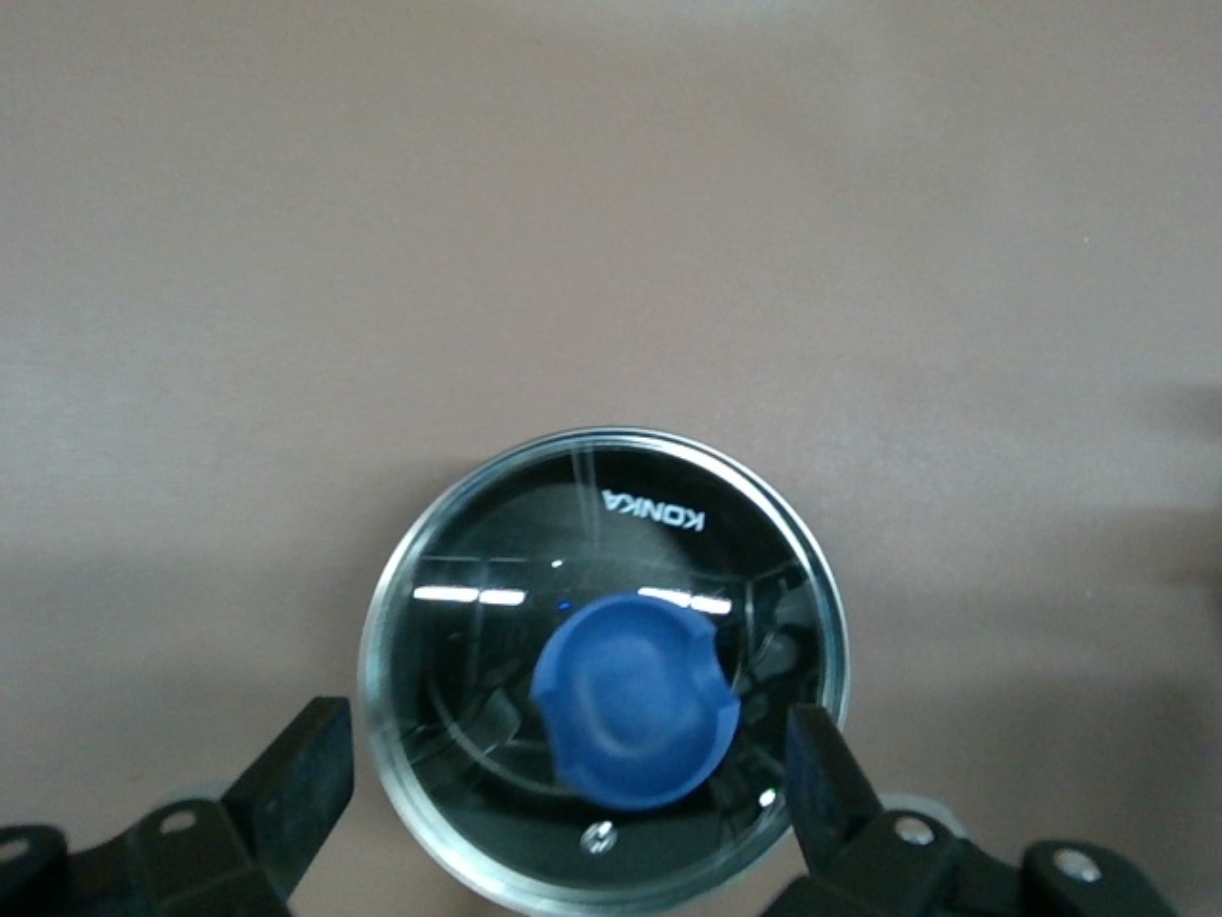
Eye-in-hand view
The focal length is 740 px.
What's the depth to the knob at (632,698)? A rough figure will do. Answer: 21 centimetres
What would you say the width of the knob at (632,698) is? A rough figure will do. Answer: 6 centimetres
